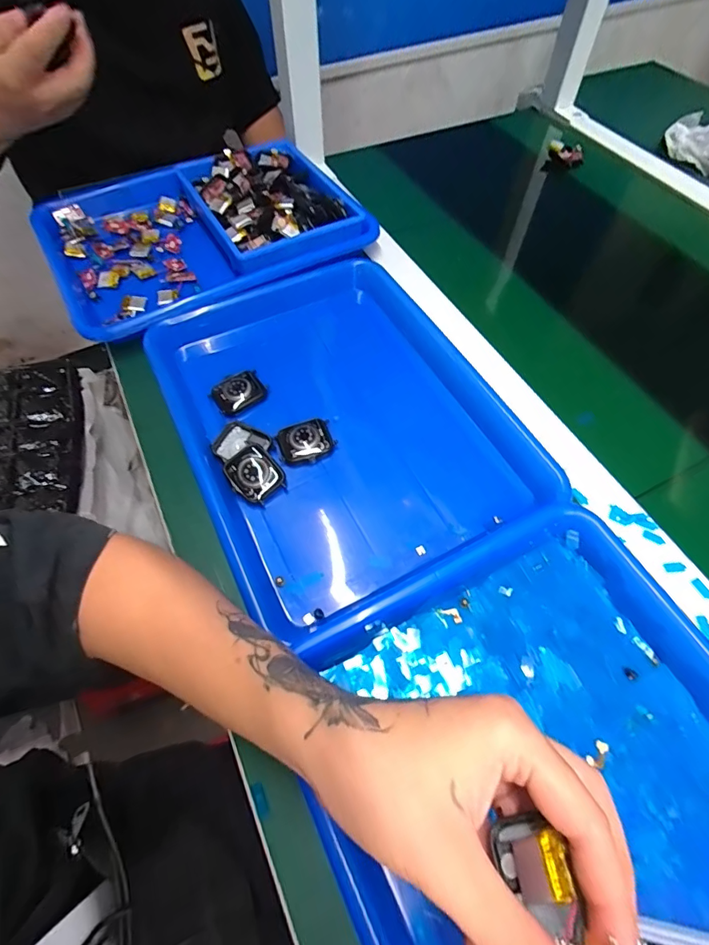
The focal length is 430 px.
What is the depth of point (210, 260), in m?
0.47
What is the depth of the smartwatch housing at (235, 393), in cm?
39.2
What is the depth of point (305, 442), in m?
0.36
